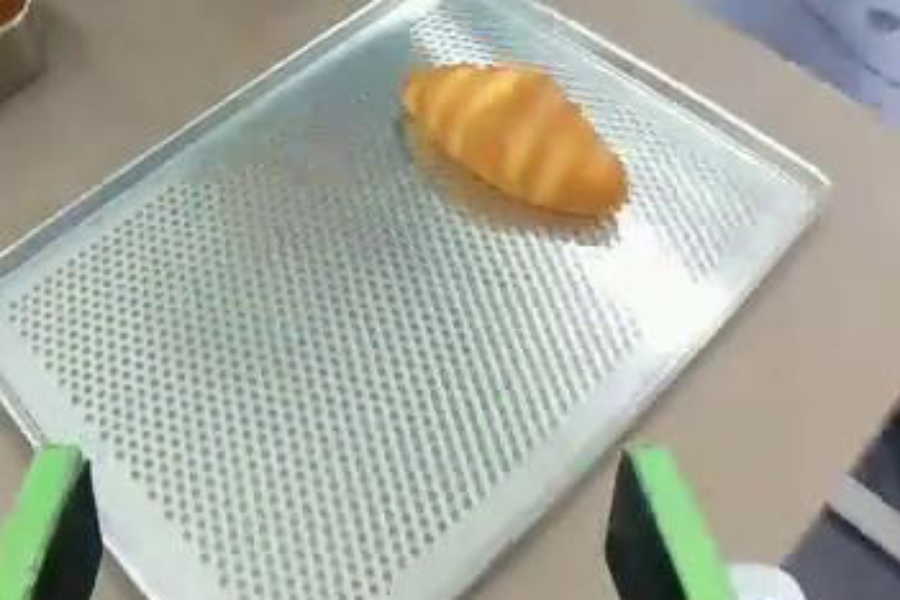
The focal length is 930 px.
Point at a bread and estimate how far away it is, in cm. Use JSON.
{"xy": [498, 119], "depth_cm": 48.1}
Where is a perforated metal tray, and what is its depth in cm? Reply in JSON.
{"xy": [329, 362], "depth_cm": 45.3}
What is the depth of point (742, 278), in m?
0.46
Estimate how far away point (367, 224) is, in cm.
50.3
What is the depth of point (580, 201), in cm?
47.2
